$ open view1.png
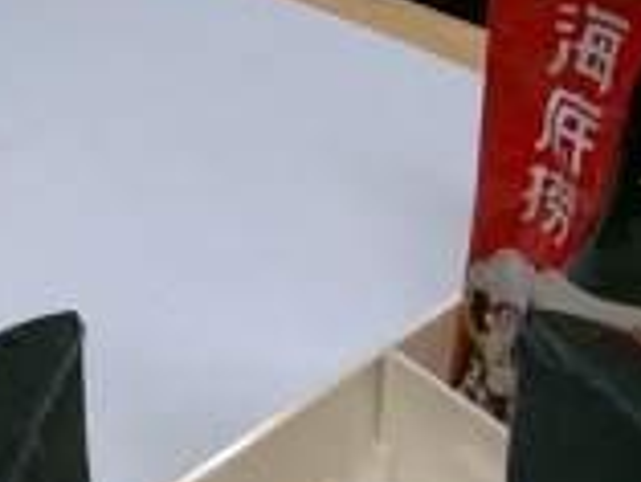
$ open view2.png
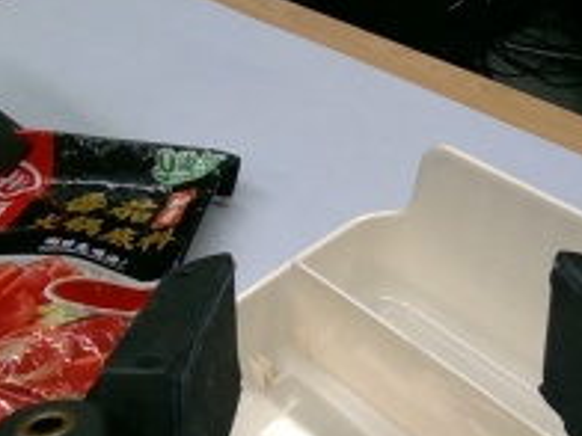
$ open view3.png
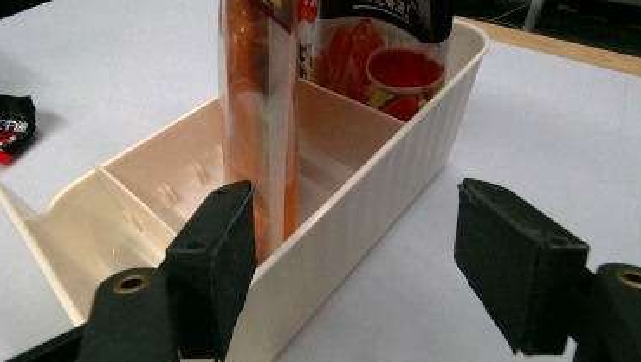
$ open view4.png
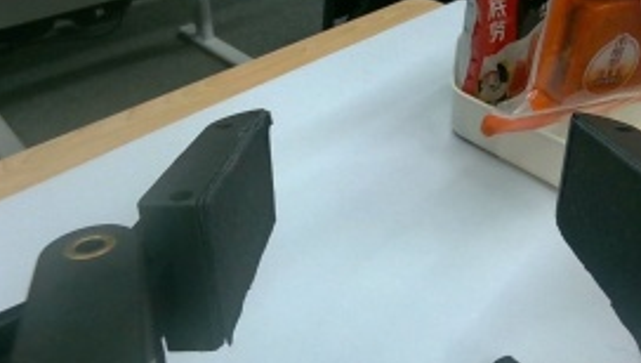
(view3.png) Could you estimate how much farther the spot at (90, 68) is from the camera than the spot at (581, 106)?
Something like 0.094 m.

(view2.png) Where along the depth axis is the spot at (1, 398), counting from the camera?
Depth: 0.244 m.

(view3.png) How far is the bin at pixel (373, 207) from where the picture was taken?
The camera is 0.179 m from the bin at pixel (373, 207).

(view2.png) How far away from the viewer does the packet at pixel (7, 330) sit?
Approximately 0.265 m.

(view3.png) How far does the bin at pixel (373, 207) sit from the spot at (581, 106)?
I'd say 0.242 m.

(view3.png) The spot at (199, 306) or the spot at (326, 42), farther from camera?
The spot at (326, 42) is farther.

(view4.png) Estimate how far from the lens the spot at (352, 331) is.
0.309 m.

